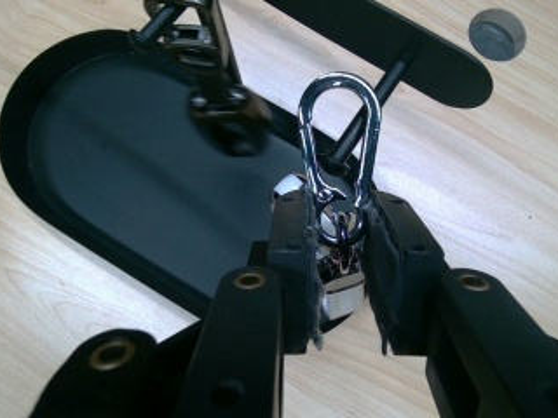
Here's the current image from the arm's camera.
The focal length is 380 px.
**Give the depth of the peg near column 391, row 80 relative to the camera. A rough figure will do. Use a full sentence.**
The camera is separated from the peg near column 391, row 80 by 4 inches.

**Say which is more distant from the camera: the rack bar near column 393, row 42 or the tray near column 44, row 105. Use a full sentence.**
Of the rack bar near column 393, row 42 and the tray near column 44, row 105, the more distant from the viewpoint is the tray.

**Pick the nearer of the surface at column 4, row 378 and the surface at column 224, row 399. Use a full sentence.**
Of the surface at column 4, row 378 and the surface at column 224, row 399, the shallower in depth is the surface at column 224, row 399.

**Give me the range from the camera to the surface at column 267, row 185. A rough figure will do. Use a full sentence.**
The range from the camera to the surface at column 267, row 185 is 12 inches.

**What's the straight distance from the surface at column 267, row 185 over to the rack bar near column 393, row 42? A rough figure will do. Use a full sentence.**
Measured point to point, the surface at column 267, row 185 and the rack bar near column 393, row 42 are 8 inches apart.

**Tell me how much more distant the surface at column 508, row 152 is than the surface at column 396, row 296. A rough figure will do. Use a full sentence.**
Relative to the camera, the surface at column 508, row 152 is deeper than the surface at column 396, row 296 by 8 inches.

